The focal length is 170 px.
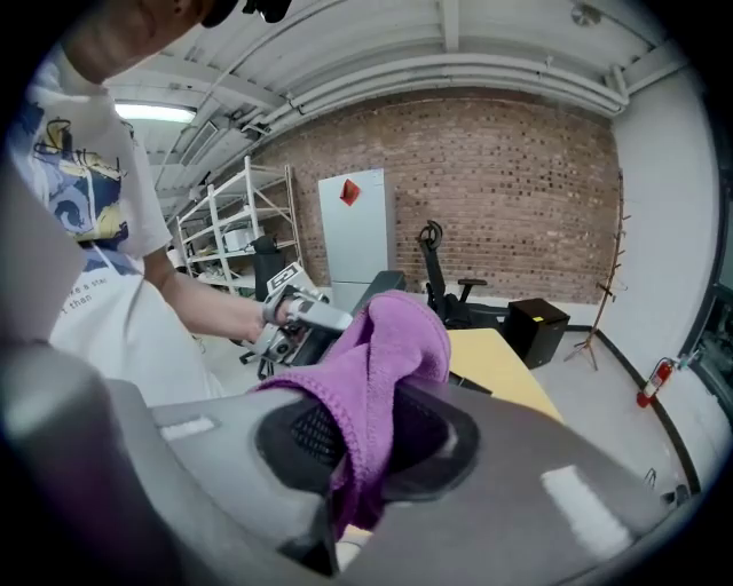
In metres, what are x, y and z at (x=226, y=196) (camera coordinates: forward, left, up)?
(1.785, 1.963, 1.277)

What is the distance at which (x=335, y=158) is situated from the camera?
156.7cm

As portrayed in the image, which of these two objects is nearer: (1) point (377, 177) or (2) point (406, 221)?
(1) point (377, 177)

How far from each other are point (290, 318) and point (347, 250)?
1100mm

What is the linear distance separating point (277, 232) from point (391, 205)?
1.635 metres

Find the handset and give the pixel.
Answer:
(378,287)

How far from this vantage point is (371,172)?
1.019 meters

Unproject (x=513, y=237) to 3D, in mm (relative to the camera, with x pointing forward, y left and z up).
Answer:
(1315, -1330, 491)

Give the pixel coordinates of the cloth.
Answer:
[384, 367]

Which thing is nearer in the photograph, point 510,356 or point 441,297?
point 510,356

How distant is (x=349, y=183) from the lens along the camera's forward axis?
1.080m

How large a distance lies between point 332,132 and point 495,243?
6.587 ft

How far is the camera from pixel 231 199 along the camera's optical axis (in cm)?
214.7

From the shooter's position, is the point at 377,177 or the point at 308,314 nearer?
the point at 308,314

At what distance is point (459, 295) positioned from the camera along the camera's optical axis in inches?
66.17

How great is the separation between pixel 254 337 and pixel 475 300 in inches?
73.79

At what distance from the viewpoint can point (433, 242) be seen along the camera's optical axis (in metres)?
0.955

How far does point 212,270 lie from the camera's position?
260.6 cm

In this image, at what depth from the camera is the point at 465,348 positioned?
0.544 meters
